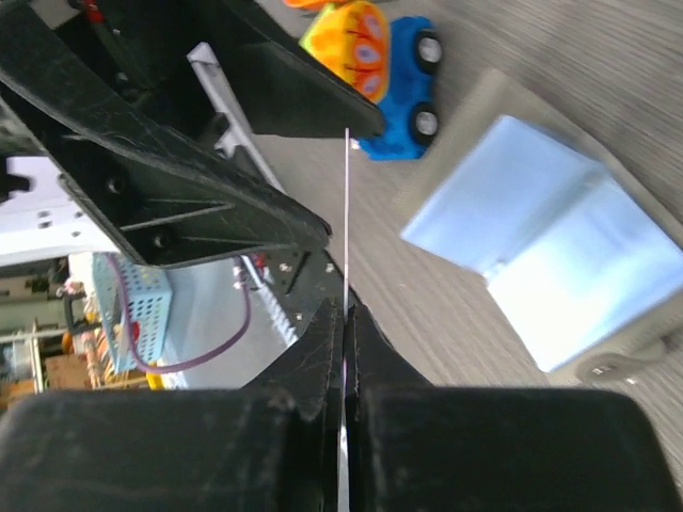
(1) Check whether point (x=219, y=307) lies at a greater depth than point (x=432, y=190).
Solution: Yes
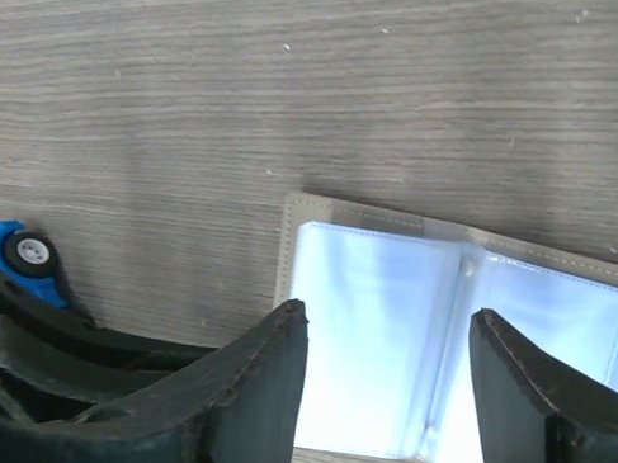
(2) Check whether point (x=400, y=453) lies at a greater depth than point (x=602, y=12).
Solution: Yes
